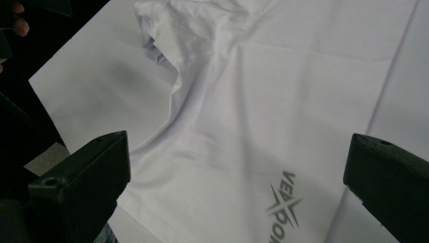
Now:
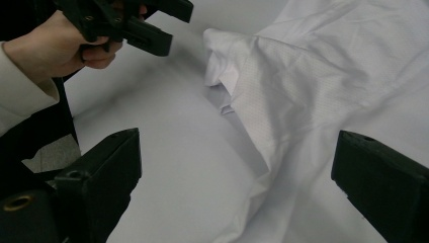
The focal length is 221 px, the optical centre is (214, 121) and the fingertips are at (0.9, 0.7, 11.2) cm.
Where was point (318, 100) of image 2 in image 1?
[216, 33]
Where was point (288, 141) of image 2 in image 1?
[195, 59]
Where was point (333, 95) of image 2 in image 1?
[225, 28]
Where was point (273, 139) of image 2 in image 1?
[181, 56]
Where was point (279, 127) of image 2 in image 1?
[186, 50]
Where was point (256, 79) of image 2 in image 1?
[168, 23]
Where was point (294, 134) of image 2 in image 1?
[201, 56]
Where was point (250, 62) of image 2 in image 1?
[163, 14]
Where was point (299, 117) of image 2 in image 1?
[204, 46]
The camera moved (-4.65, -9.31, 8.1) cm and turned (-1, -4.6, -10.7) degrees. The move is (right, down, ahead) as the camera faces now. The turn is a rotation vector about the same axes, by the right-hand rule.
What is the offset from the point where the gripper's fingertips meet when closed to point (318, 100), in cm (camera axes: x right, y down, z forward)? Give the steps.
Same point in image 1: (216, 33)
Lens distortion: small
Without the rotation = (216, 33) rotated by (1, 4.6, 10.7) degrees = (251, 31)
Disparity in y = 31 − 100 = -69 px
Pixels from centre = 31 − 121 = -90 px
Depth = (focal length × move down − pixels from centre × move ahead) ÷ disparity = (221 × (-9.31) − (-90) × 8.1) ÷ (-69) = (-2057.51 − (-729)) ÷ (-69) = -1328.51 ÷ (-69) = 19.3 cm
Right of the camera = (x − centre x) × depth ÷ focal length = (318 − 214) × 19.3 ÷ 221 = 9.1 cm
Down from the camera = (y − centre y) × depth ÷ focal length = (100 − 121) × 19.3 ÷ 221 = -1.8 cm
Offset = (right, down, depth) − fingertips = (9.1, -1.8, 19.3) − (0.9, 0.7, 11.2) = (8.2, -2.5, 8.1) cm
Between the fingers? no
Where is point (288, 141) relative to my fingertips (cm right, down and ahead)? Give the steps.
Same point in image 1: (195, 59)
Lens distortion: small
Without the rotation = (195, 59) rotated by (1, 4.6, 10.7) degrees = (225, 54)
Disparity in y = 54 − 141 = -87 px
Pixels from centre = 54 − 121 = -67 px
Depth = (focal length × move down − pixels from centre × move ahead) ÷ disparity = (221 × (-9.31) − (-67) × 8.1) ÷ (-87) = (-2057.51 − (-542.7)) ÷ (-87) = -1514.81 ÷ (-87) = 17.4 cm
Right of the camera = (x − centre x) × depth ÷ focal length = (288 − 214) × 17.4 ÷ 221 = 5.8 cm
Down from the camera = (y − centre y) × depth ÷ focal length = (141 − 121) × 17.4 ÷ 221 = 1.6 cm
Offset = (right, down, depth) − fingertips = (5.8, 1.6, 17.4) − (0.9, 0.7, 11.2) = (4.9, 0.9, 6.2) cm
Between the fingers? no
